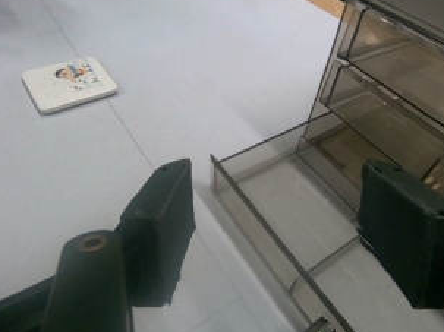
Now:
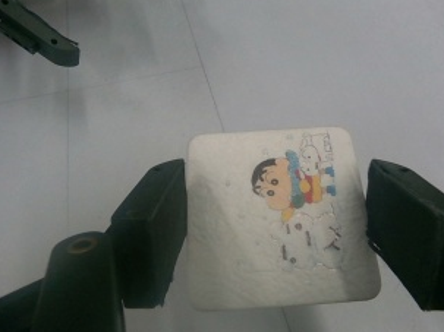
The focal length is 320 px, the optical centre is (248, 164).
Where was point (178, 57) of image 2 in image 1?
[41, 26]
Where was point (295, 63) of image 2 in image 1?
[132, 24]
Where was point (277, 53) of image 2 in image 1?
[119, 20]
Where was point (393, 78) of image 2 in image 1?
[200, 27]
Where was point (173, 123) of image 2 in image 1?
[42, 59]
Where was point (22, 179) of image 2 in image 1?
out of view
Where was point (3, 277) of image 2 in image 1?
out of view
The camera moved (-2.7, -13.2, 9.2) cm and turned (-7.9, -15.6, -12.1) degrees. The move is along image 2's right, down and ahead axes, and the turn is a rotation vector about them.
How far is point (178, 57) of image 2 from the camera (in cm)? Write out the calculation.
In image 1: (41, 26)
Lens distortion: small
Without the rotation = (41, 26) rotated by (7.9, 15.6, 12.1) degrees = (172, -41)
Parallax in y = -41 − 57 = -98 px
Pixels from centre = -41 − 164 = -205 px
Depth = (focal length × move down − pixels from centre × move ahead) / parallax = (320 × (-13.2) − (-205) × 9.2) / (-98) = (-4224 − (-1886)) / (-98) = -2338 / (-98) = 23.9 cm
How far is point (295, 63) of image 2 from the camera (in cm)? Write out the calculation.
In image 1: (132, 24)
Lens distortion: small
Without the rotation = (132, 24) rotated by (7.9, 15.6, 12.1) degrees = (255, -37)
Parallax in y = -37 − 63 = -100 px
Pixels from centre = -37 − 164 = -201 px
Depth = (focal length × move down − pixels from centre × move ahead) / parallax = (320 × (-13.2) − (-201) × 9.2) / (-100) = (-4224 − (-1849.2)) / (-100) = -2374.8 / (-100) = 23.7 cm
